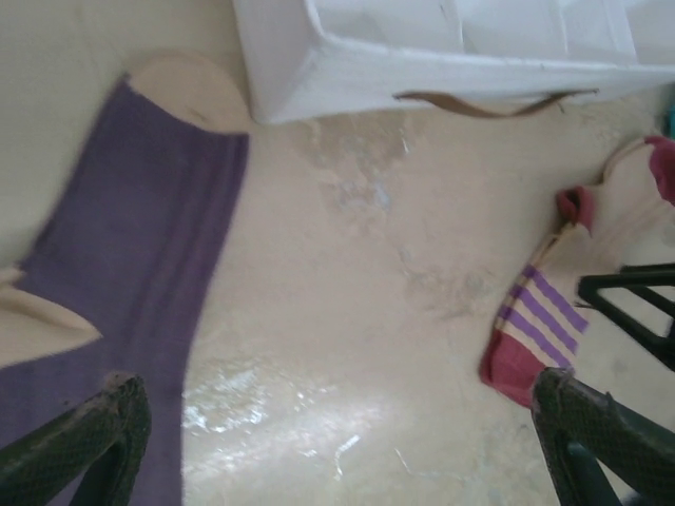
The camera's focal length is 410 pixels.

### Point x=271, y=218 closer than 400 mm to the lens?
yes

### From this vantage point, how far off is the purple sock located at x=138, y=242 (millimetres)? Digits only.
211

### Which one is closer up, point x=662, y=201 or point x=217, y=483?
point x=217, y=483

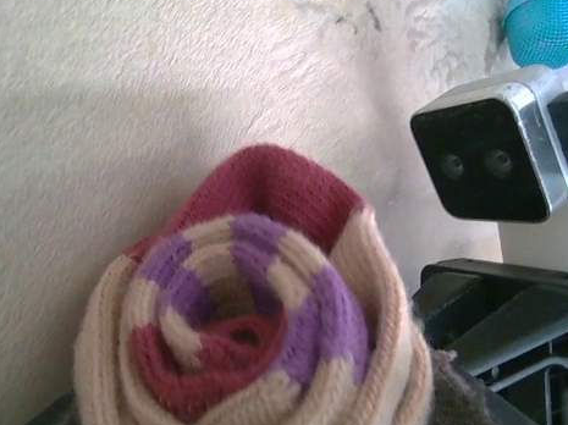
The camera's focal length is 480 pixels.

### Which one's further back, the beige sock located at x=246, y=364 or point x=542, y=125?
point x=542, y=125

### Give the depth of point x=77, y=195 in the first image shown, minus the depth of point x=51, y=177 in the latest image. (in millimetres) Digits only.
117

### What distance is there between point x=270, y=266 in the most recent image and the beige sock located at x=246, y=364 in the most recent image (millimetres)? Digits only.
16

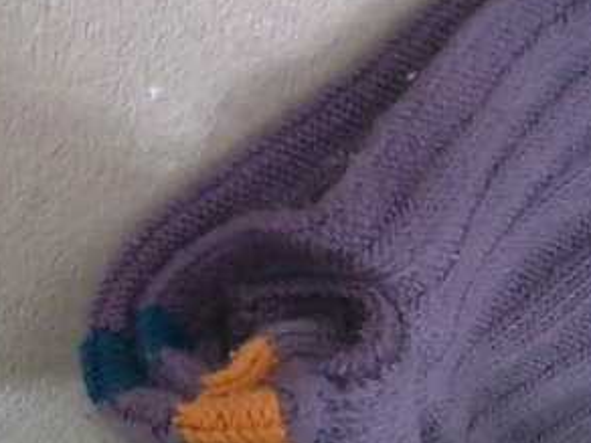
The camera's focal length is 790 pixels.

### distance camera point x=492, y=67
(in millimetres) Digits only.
100

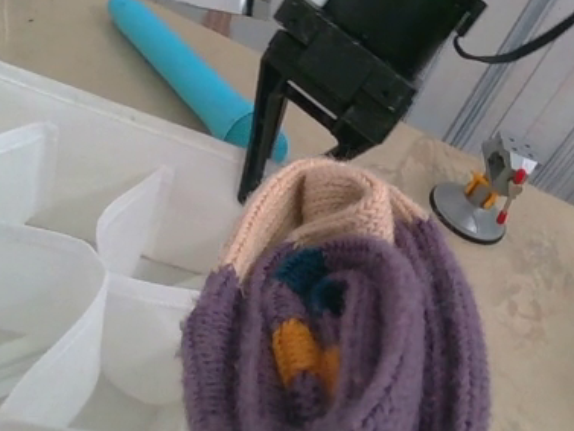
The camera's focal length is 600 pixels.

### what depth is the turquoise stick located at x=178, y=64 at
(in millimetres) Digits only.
488

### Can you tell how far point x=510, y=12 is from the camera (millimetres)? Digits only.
570

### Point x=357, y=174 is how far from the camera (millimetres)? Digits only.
98

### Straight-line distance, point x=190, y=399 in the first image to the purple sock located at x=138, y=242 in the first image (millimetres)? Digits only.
91

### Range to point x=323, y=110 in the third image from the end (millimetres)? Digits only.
156

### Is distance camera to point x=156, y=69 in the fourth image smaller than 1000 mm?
yes

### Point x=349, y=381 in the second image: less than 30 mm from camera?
no

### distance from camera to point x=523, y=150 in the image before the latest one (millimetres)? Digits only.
107

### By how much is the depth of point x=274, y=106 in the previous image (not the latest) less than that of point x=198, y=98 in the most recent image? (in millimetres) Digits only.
368

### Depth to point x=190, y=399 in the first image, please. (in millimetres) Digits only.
229

